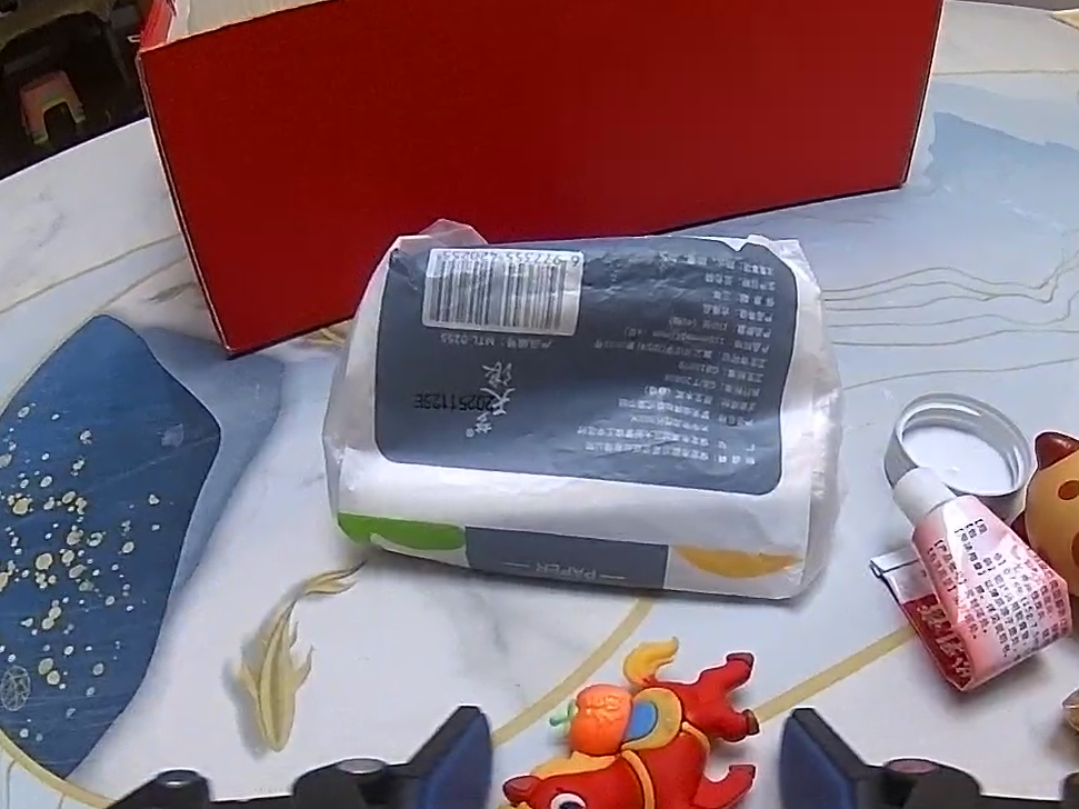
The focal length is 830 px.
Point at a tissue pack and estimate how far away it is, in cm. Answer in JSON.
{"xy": [579, 410], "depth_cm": 18.3}
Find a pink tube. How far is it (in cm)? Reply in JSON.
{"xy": [979, 588], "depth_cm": 16.5}
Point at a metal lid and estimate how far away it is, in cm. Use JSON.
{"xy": [962, 443], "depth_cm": 22.5}
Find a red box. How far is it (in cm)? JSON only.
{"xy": [535, 88], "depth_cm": 22.2}
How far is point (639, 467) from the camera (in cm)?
18.2
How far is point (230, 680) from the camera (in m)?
0.173
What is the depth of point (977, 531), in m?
0.171
